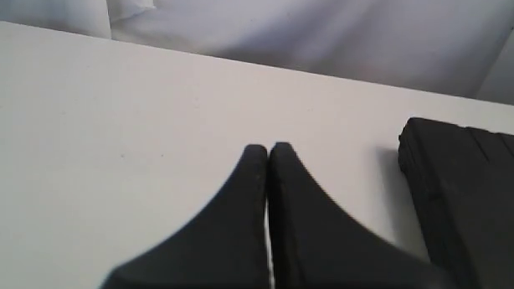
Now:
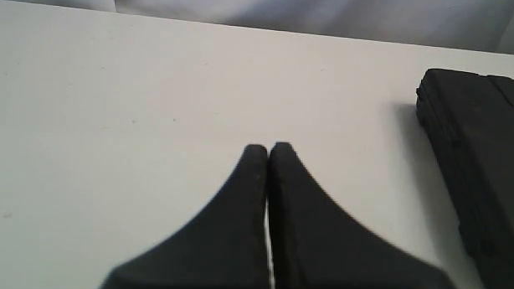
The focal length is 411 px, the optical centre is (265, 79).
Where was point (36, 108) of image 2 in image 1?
[27, 137]
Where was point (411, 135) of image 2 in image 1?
[392, 181]
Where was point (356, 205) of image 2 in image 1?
hidden
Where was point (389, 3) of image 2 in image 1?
[377, 44]
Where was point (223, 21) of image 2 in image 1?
[216, 53]
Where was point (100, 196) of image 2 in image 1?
[86, 233]
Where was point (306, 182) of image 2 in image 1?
on the gripper
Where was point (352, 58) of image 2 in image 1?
[339, 98]
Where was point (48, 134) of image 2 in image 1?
[37, 165]
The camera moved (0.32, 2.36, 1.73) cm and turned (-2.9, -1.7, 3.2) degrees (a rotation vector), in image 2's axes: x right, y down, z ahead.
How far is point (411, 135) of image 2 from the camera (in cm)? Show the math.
Match in image 1: (392, 181)
Lens distortion: small
Corrected for the turn = (392, 181) rotated by (2.9, 1.7, -3.2) degrees = (409, 153)
Parallax in y = 153 − 135 = 18 px
Pixels from centre = 153 − 79 = 74 px
Depth = (focal length × move down − pixels from centre × move ahead) / parallax = (411 × 2.36 − 74 × 1.73) / 18 = (969.96 − 128.02) / 18 = 841.94 / 18 = 46.8 cm
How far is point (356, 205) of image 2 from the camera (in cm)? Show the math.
Match in image 1: hidden, so can't triangulate
Depth by eye ≈ 37.1 cm
